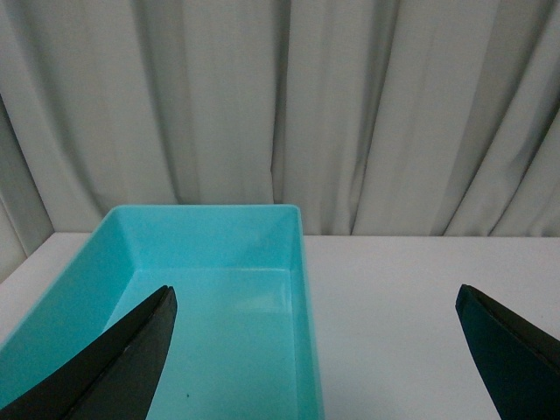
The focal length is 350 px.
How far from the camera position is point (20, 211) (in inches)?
19.98

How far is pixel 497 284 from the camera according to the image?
0.475 metres

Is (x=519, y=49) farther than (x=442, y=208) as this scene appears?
No

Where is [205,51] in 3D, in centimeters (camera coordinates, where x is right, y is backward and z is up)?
(-8.7, -40.5, 19.1)

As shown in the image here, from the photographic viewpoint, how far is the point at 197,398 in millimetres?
332

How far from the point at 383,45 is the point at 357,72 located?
0.042 metres

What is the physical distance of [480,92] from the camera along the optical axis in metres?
0.439

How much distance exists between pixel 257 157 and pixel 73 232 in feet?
1.131

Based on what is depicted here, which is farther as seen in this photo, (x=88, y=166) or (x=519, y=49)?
(x=88, y=166)

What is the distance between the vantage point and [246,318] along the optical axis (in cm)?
41.8

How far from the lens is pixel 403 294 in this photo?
45.9 centimetres

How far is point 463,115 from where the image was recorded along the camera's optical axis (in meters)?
0.440

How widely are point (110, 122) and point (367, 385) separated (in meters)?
0.444

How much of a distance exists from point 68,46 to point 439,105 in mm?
460

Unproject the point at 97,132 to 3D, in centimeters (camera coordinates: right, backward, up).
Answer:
(-25.0, -47.7, 11.3)

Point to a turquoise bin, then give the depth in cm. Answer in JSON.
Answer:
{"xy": [303, 262], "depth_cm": 35.0}

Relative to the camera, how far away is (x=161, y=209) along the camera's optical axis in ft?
1.462

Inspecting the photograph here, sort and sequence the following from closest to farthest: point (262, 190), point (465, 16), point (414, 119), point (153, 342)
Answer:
point (153, 342) → point (465, 16) → point (414, 119) → point (262, 190)
